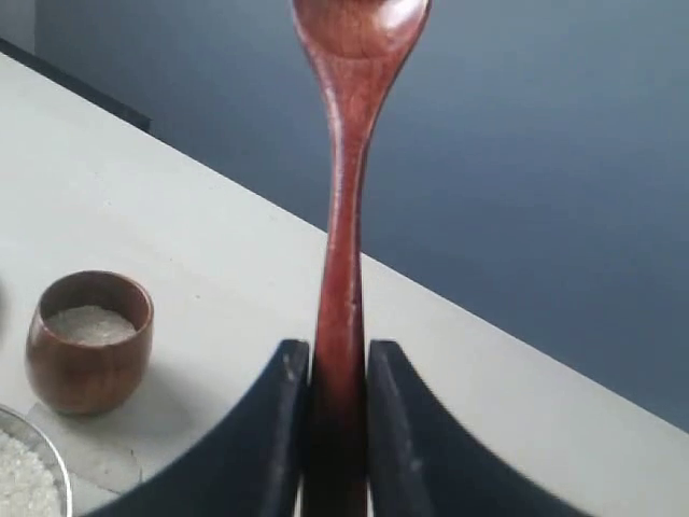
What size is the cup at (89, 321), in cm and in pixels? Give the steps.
Actual size ~ 9.3 cm
Opposite edges: (89, 270), (89, 415)
Apparent size = 415 - 270 = 145 px
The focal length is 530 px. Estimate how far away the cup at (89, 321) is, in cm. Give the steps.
Depth = focal length * actual size / apparent size = 530 * 9.3 / 145 = 34.0 cm
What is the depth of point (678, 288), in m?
0.782
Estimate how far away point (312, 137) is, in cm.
88.7
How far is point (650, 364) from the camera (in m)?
0.865
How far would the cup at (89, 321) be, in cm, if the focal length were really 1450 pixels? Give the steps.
Depth = focal length * actual size / apparent size = 1450 * 9.3 / 145 = 93.0 cm
